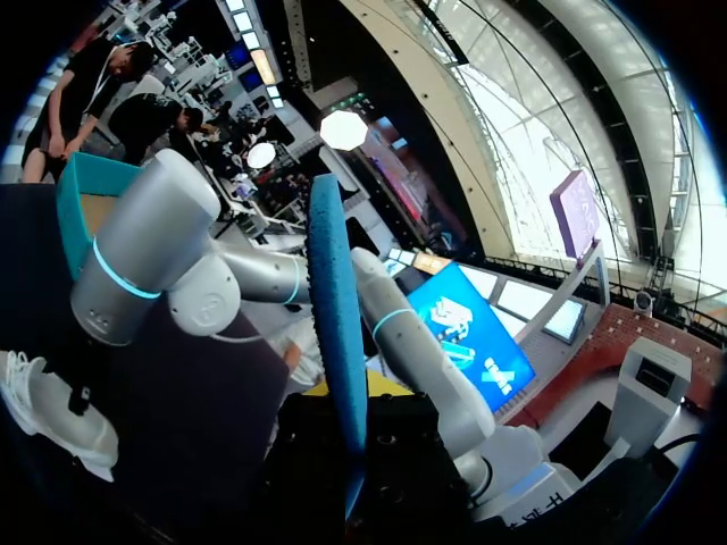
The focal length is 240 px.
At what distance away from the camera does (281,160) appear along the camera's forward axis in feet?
17.278

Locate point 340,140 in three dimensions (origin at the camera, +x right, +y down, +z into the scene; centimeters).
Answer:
(-44.5, -285.9, 439.5)

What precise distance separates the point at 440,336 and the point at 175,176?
5.180 feet

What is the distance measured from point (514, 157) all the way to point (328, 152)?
464.8 centimetres

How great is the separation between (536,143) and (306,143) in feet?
18.190

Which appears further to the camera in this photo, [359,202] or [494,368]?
[359,202]

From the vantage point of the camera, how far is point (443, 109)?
4.159 m

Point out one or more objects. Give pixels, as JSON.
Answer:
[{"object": "thin blue blade", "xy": [337, 342]}]

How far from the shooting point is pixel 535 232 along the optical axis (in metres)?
4.043

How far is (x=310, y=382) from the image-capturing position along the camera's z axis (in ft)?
4.610

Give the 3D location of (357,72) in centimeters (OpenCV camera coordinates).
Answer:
(-11.3, -525.7, 445.8)

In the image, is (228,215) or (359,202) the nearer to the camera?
(228,215)

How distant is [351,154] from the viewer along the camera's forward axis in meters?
5.975

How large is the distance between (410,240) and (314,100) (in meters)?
4.898

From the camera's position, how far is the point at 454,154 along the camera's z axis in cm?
480.9

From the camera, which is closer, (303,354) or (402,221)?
(303,354)

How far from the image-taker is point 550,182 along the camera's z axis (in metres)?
3.141

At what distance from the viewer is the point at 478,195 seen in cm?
505.5
